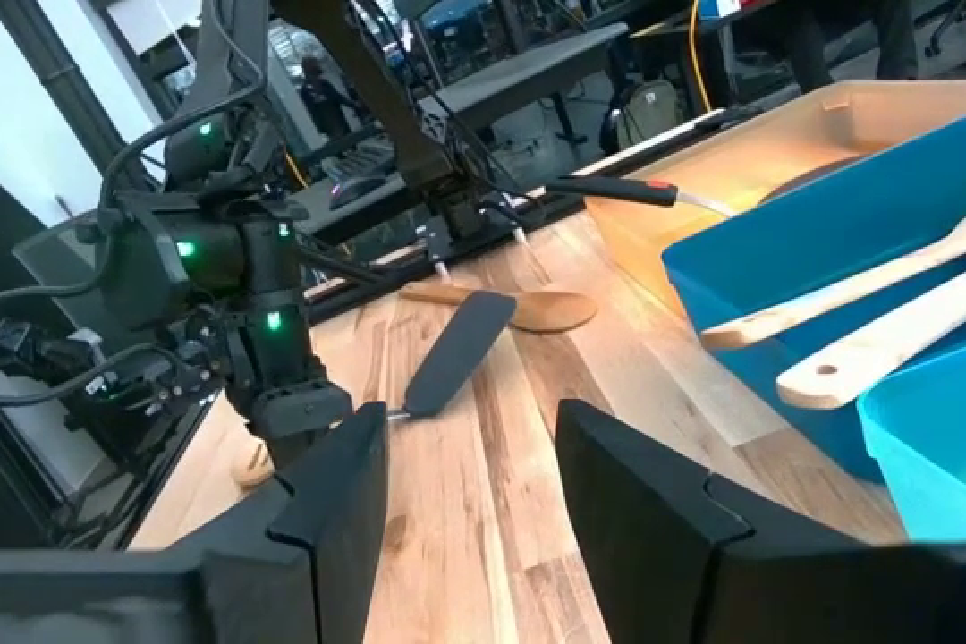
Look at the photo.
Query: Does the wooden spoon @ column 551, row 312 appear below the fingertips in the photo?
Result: No.
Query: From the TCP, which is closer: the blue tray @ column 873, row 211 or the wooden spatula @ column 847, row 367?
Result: The wooden spatula.
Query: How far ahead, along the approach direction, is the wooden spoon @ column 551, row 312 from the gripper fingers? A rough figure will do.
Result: About 40 centimeters.
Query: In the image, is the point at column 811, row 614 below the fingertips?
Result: Yes.
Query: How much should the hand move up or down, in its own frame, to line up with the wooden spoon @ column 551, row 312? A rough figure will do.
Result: 12 centimeters down.
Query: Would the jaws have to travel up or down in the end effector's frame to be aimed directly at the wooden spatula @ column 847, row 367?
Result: Down.
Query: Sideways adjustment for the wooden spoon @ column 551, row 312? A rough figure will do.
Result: 10 centimeters right.
